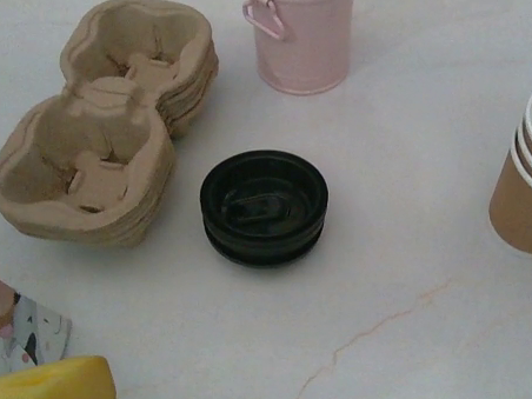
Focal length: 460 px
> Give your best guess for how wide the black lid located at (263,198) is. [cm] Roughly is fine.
Around 9 cm
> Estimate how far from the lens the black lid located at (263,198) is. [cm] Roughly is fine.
Around 35 cm
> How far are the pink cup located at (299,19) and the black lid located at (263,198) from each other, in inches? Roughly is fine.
Around 6 in
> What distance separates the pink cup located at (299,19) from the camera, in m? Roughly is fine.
Around 0.37 m
